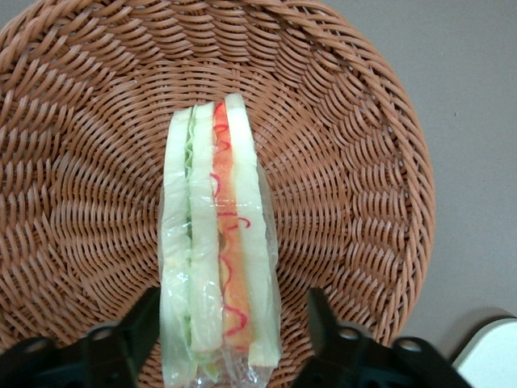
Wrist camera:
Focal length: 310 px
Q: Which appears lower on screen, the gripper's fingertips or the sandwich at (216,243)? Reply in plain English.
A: In the camera image, the gripper's fingertips appear lower than the sandwich at (216,243).
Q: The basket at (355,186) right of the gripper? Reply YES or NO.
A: YES
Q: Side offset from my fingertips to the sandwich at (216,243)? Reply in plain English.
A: The left/right displacement of the sandwich at (216,243) relative to the tool tip is 0.7 cm to the left.
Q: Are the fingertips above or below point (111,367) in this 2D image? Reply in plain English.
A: In the 2D image, the fingertips are above point (111,367).
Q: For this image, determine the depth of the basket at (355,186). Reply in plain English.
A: The camera is separated from the basket at (355,186) by 22.1 cm.
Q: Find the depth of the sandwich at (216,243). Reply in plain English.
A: Seen from the camera, the sandwich at (216,243) lies at a depth of 13.9 cm.
